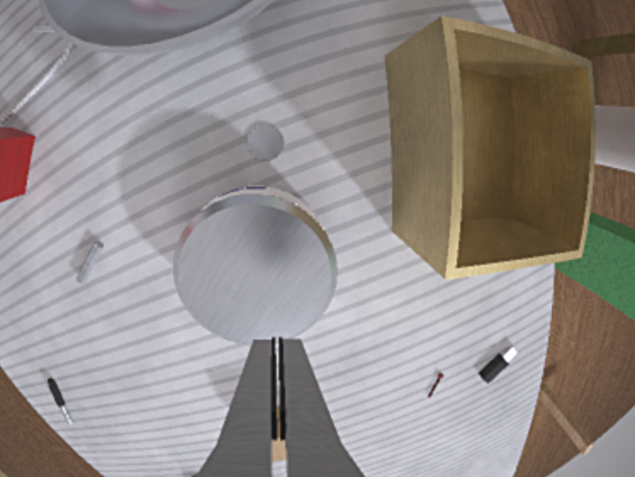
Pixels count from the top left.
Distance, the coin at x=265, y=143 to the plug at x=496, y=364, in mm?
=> About 252 mm.
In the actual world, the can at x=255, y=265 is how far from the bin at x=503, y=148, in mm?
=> About 172 mm.
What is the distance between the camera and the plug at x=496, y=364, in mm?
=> About 231 mm.
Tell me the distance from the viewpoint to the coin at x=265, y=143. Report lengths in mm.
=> About 164 mm.
